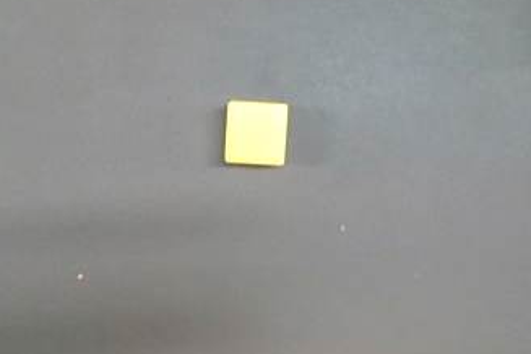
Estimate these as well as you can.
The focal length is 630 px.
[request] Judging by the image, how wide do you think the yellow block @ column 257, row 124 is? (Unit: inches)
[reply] 1.9 in wide.
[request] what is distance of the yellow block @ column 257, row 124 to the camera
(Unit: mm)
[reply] Approximately 512 mm.
